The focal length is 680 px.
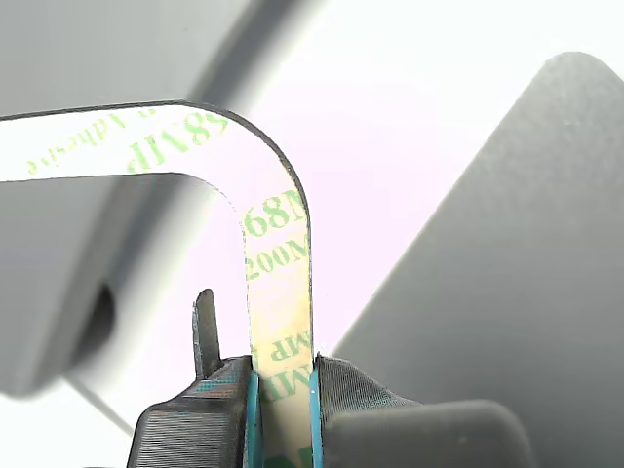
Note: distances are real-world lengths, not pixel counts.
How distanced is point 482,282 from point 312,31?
111 millimetres

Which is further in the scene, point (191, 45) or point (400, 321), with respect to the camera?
point (400, 321)

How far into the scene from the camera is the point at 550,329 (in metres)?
0.235

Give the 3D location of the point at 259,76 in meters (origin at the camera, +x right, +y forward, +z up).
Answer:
(-0.023, 0.241, 0.064)

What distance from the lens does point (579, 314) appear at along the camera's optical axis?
9.09 inches

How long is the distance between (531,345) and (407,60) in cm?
11.4

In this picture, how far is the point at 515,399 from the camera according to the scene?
0.799 feet

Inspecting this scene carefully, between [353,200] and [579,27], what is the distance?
108 mm

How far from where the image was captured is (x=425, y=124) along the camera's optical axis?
0.771 ft

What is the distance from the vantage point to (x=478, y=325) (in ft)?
0.793

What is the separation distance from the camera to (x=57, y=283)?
0.223m

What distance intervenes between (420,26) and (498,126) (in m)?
0.045

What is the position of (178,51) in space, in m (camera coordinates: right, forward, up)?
(-0.044, 0.194, 0.061)

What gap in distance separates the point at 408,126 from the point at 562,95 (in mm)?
58

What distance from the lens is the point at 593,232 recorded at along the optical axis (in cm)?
22.3

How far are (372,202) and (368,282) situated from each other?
0.099ft

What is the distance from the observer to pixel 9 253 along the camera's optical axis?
0.732 feet

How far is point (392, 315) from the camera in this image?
250mm

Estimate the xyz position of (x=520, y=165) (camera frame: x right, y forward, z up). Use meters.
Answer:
(0.069, 0.227, 0.030)
